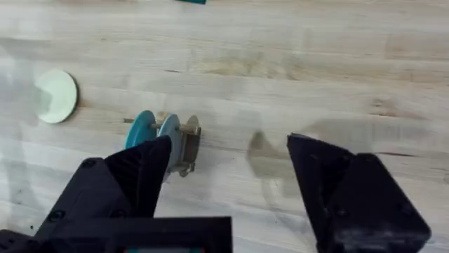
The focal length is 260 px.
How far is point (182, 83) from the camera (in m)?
0.49
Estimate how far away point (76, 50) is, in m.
0.55
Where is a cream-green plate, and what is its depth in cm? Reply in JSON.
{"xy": [57, 91], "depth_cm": 55.6}
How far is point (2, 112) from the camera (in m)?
0.59
